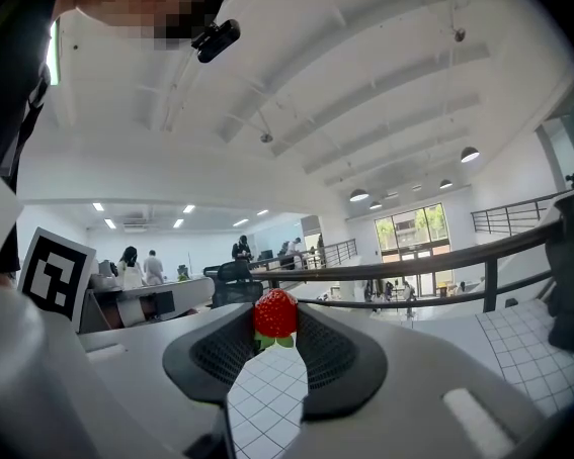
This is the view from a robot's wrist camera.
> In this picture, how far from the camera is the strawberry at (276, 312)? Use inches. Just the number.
3.5
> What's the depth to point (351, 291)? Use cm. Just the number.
607.7
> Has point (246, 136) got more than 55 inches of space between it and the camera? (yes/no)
Yes.
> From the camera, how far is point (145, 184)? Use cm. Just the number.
162.7
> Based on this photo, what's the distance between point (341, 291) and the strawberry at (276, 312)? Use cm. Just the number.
715.2
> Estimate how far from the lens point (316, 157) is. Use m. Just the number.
4.350
